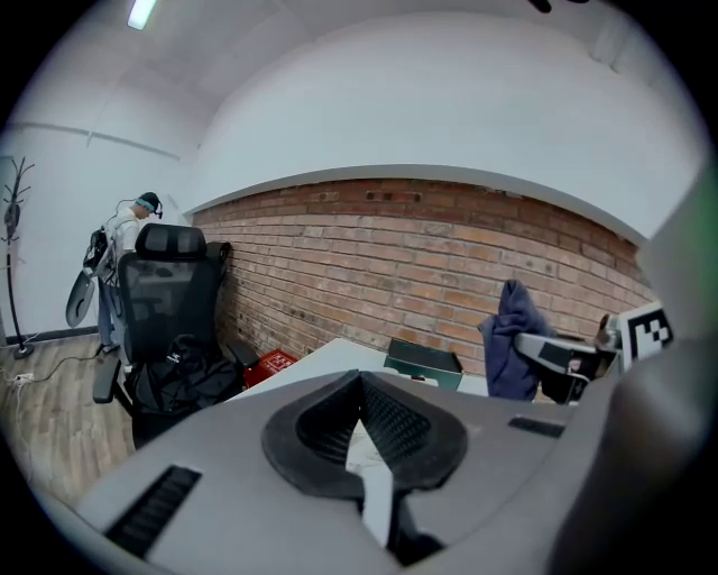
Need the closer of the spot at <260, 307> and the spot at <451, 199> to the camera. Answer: The spot at <451, 199> is nearer.
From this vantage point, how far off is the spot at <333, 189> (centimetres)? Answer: It's 73.5 centimeters away.
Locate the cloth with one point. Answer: <511, 344>
